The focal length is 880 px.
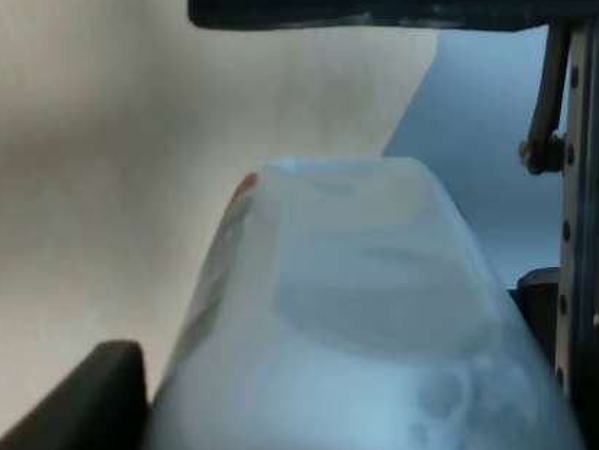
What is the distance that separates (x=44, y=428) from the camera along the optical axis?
0.286 feet

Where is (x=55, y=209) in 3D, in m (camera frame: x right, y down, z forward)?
(-0.060, -0.004, 0.219)

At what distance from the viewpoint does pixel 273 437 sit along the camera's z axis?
0.087m

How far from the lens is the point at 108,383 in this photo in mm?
97

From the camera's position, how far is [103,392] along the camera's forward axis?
0.312 feet

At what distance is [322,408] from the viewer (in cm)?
8.8

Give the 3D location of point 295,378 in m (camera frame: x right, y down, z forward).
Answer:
(0.000, 0.016, 0.090)

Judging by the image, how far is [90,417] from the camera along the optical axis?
0.090 meters

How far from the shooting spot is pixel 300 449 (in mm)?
92

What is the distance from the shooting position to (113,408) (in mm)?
97

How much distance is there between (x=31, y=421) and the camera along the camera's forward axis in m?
0.089
